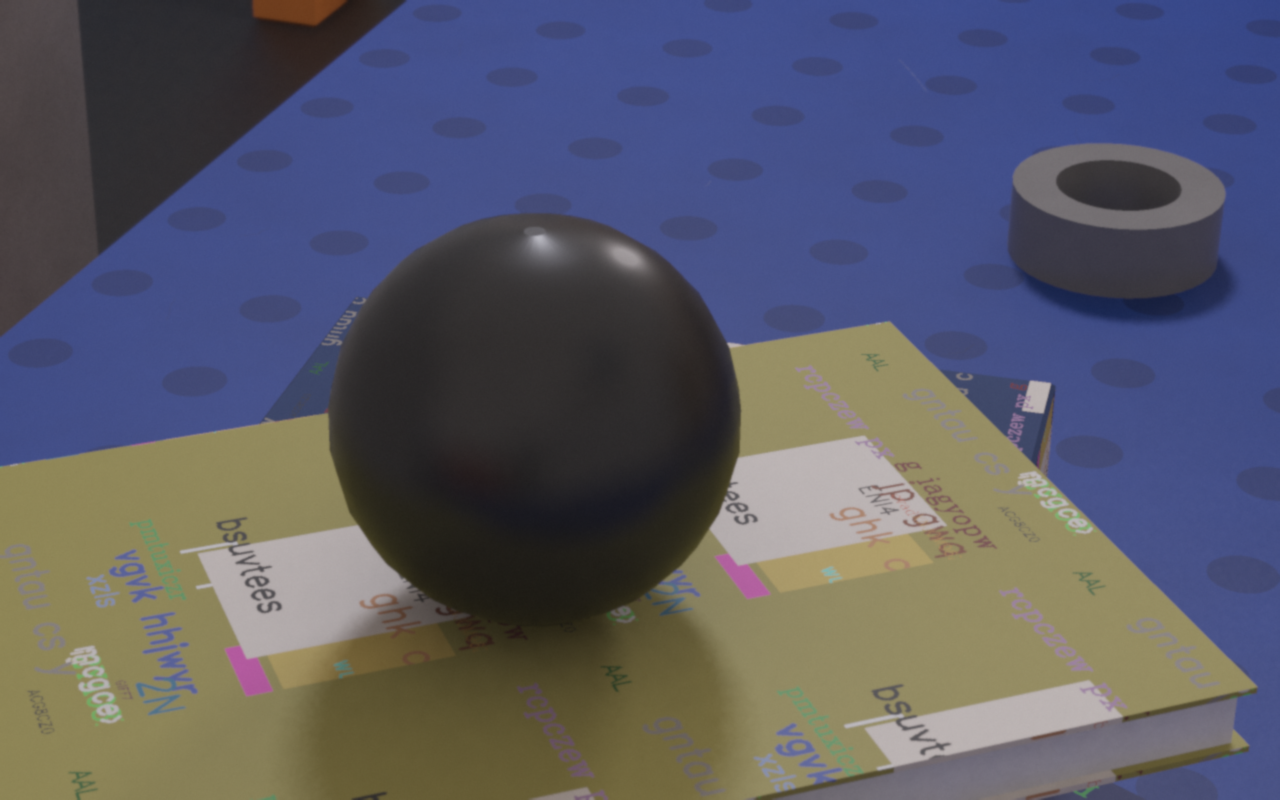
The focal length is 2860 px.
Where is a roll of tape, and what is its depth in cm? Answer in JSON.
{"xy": [1115, 220], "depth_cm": 71.4}
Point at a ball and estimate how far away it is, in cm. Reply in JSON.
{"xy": [534, 419], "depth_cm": 36.6}
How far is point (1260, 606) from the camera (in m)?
0.592
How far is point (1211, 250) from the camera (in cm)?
72.5
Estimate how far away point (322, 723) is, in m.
0.379
